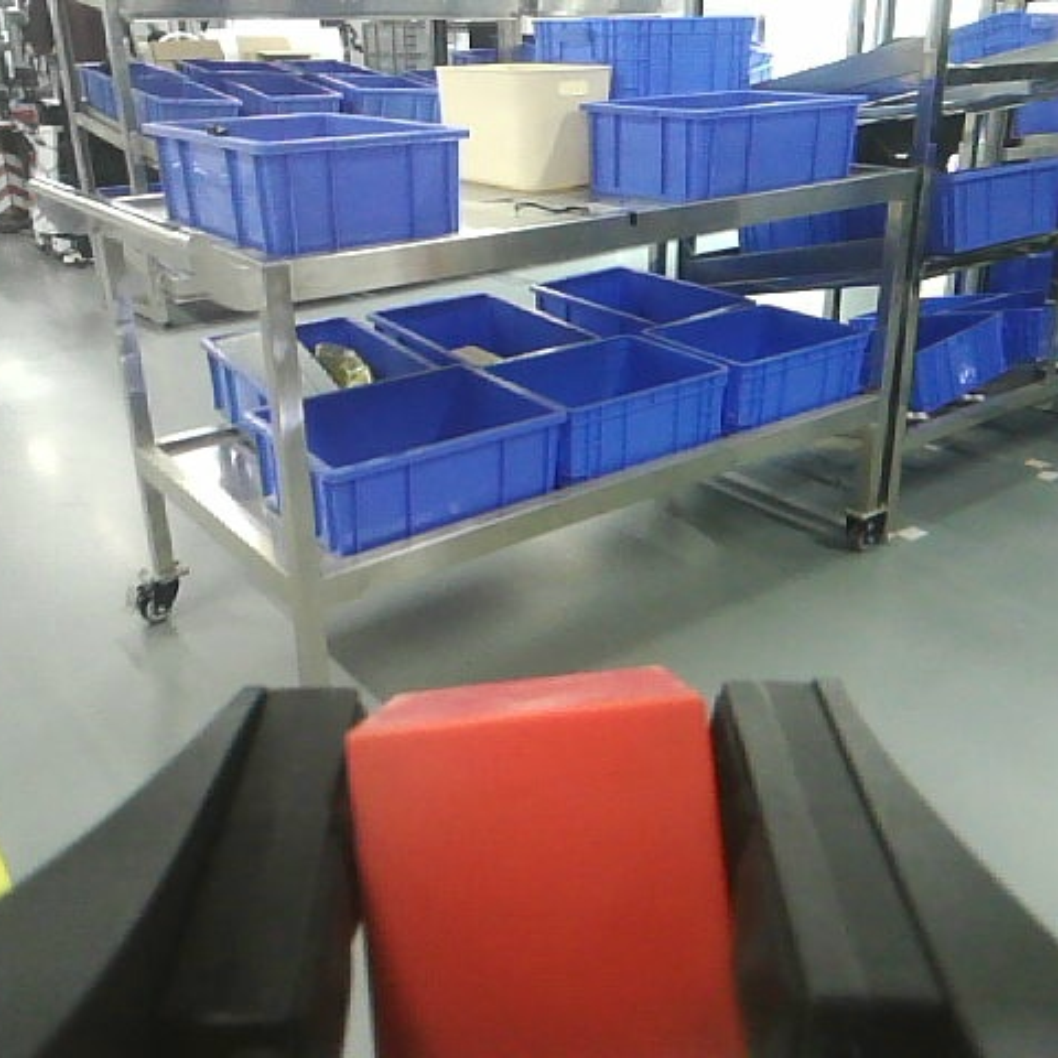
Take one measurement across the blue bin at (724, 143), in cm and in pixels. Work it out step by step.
True span ≈ 49.4 cm
Edge pixels: (593, 155), (854, 133)
Span in pixels = √((854 − 593)² + (155 − 133)²) = 262 px
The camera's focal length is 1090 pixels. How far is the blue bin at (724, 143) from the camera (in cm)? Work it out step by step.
Depth = focal length × true span / span in pixels = 1090 × 49.4 / 262 = 205.5 cm
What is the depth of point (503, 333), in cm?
258.1
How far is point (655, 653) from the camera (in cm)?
214.2
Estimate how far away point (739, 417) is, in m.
2.202
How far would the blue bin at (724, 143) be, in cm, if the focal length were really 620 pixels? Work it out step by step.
Depth = focal length × true span / span in pixels = 620 × 49.4 / 262 = 116.9 cm
